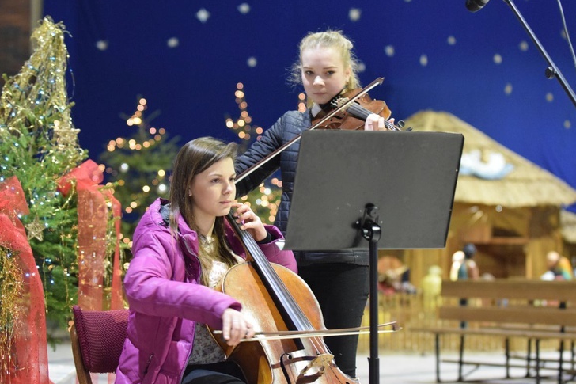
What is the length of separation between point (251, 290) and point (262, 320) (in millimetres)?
122

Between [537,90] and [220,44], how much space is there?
22.6 feet

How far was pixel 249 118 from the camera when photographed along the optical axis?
15.5m

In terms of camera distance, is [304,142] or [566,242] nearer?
[304,142]

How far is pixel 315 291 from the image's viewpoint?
4.56 m

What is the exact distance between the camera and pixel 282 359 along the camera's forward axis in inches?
140

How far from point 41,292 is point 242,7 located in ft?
33.9

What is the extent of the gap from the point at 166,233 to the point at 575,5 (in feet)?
46.8

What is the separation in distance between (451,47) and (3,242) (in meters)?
14.5

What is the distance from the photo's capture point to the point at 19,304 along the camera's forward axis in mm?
4733

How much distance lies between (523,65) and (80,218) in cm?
1419

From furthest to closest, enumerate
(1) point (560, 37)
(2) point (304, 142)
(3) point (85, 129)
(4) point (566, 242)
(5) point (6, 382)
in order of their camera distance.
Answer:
1. (4) point (566, 242)
2. (1) point (560, 37)
3. (3) point (85, 129)
4. (5) point (6, 382)
5. (2) point (304, 142)

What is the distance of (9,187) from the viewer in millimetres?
4850

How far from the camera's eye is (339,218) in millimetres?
3581

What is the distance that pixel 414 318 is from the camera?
634 inches

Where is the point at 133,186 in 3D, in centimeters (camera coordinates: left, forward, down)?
(160, 1471, -6)

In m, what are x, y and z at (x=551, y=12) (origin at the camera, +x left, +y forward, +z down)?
(-3.32, 17.92, -2.26)

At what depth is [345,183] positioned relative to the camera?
3.52 metres

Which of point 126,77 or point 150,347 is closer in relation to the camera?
point 150,347

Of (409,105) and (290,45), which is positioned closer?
(290,45)

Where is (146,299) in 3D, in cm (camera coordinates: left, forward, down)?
(33, 336, 25)

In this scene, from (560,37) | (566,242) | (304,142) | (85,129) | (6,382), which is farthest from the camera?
(566,242)

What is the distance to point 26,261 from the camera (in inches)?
187
